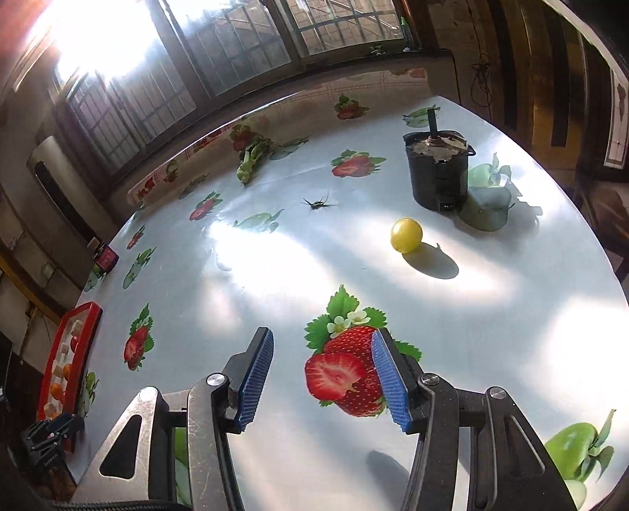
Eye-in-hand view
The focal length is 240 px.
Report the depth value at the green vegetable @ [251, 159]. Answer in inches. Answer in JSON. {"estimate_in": 16.1}
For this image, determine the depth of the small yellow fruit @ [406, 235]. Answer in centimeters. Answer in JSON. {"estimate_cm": 17.5}
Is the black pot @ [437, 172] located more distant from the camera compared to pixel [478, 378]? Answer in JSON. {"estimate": true}
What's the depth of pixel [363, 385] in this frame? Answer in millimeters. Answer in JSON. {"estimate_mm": 137}
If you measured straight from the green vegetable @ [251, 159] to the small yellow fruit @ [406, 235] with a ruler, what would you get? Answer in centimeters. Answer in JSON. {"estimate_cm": 35.5}
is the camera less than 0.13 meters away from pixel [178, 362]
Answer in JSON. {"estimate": false}
